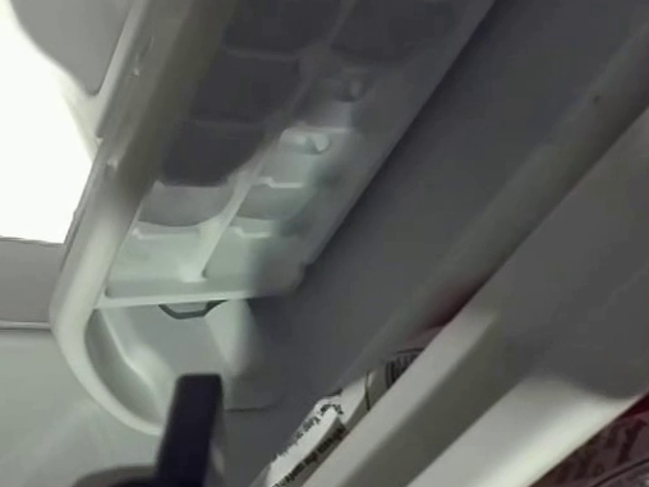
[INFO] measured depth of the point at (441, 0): 0.37 m
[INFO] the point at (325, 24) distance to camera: 0.36 m
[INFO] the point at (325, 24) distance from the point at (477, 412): 0.20 m
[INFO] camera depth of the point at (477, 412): 0.20 m
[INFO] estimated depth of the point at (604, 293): 0.17 m
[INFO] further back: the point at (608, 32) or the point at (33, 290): the point at (33, 290)
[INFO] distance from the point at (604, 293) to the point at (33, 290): 0.47 m
